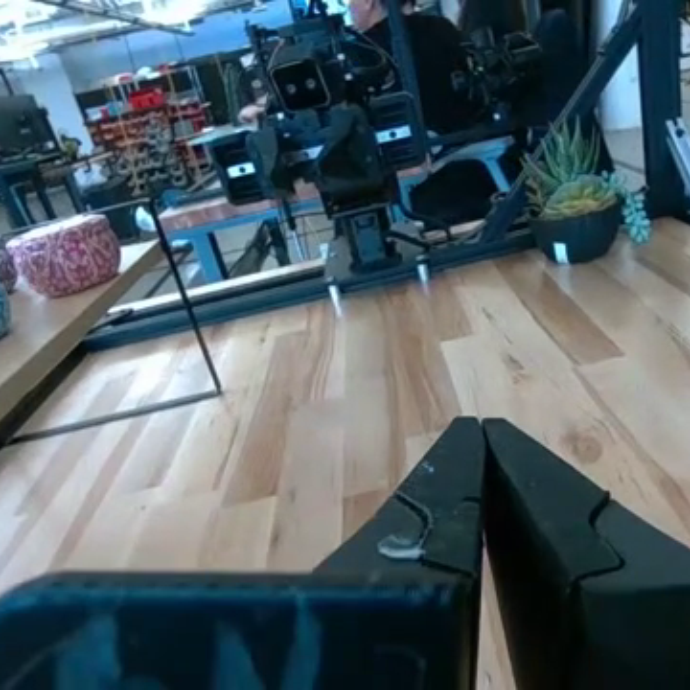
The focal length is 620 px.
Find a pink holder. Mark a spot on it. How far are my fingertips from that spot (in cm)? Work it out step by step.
Where the fingertips would meet: pixel (481, 460), depth ≈ 11.0 cm
Pink holder: pixel (68, 255), depth ≈ 38.8 cm
Forward = object depth - fingertip depth = 38.8 - 11.0 = 27.8 cm
Right of the fingertips ≈ -23.4 cm
Down from the fingertips ≈ -8.0 cm
Distance = √(forward² + right² + down²) = √(27.8² + (-23.4)² + (-8.0)²) = 37.2 cm
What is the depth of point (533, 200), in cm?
70.3
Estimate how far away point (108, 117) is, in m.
3.85
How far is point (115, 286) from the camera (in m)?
0.41
